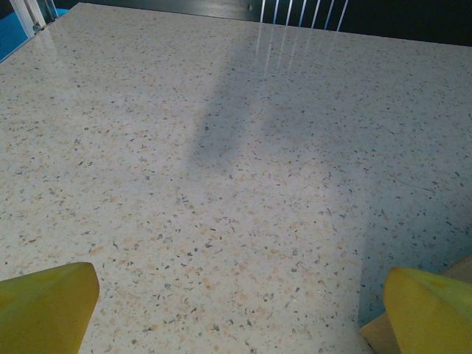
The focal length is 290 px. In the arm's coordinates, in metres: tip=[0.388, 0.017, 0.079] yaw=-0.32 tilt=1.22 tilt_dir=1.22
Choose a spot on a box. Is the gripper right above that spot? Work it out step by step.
Box: pixel (375, 335)
Spot straight below the gripper: (227, 337)
Gap right in the picture: about 0.072 m
Gap up in the picture: about 0.000 m
Picture right, in the arm's axes = (cos(yaw), sin(yaw)) = (cos(-0.32), sin(-0.32)) = (0.949, -0.315)
Picture up, in the arm's axes = (-sin(yaw), cos(yaw)) = (0.315, 0.949)
Move = gap right * picture right + gap up * picture up = 0.072 * (0.949, -0.315) + 0.000 * (0.315, 0.949) = (0.068, -0.023) m
Target = tip + move = (0.388, 0.017) + (0.068, -0.023) = (0.456, -0.006) m
Length of the move = sqrt(0.068^2 + (-0.023)^2) = 0.072 m
Lined up (within 0.02 m)? 0.072 >= 0.02, so no
